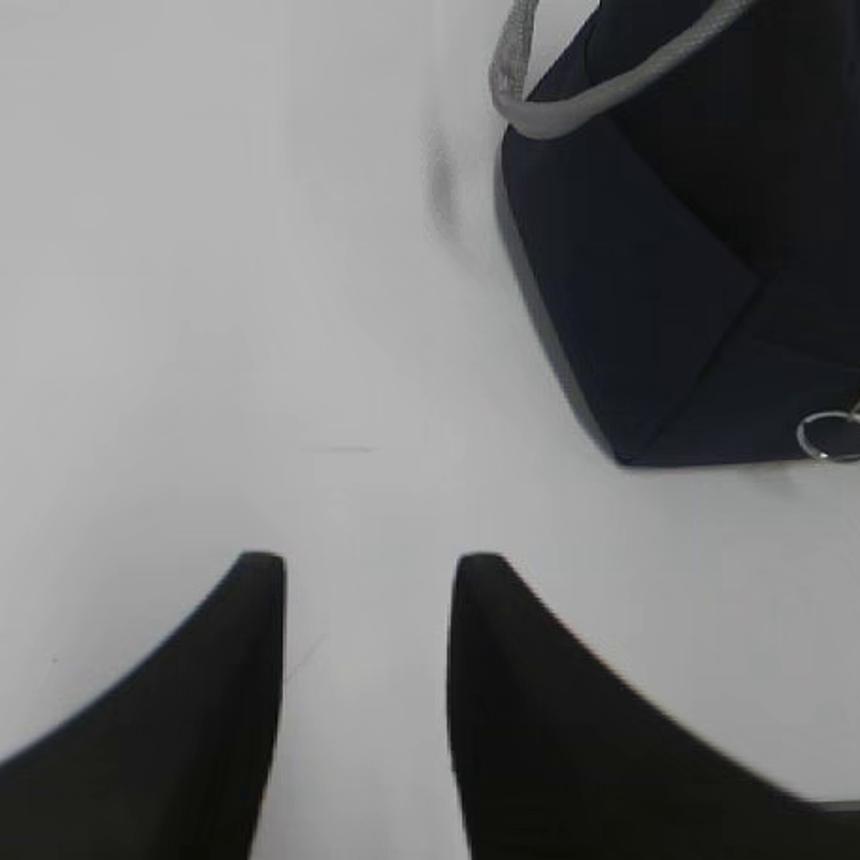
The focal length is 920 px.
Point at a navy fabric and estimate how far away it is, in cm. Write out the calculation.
Position in the image: (734, 234)
Edge pixels: (683, 66), (854, 402)
Span in pixels = sqrt((854 - 683)^2 + (402 - 66)^2) = 377 px
True span: about 14.9 cm
Depth = focal length * true span / span in pixels = 920 * 14.9 / 377 = 36.4 cm
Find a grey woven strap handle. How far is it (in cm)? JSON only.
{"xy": [538, 121], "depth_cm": 41.2}
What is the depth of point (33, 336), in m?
0.495
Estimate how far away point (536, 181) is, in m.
0.484
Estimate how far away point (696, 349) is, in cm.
38.7
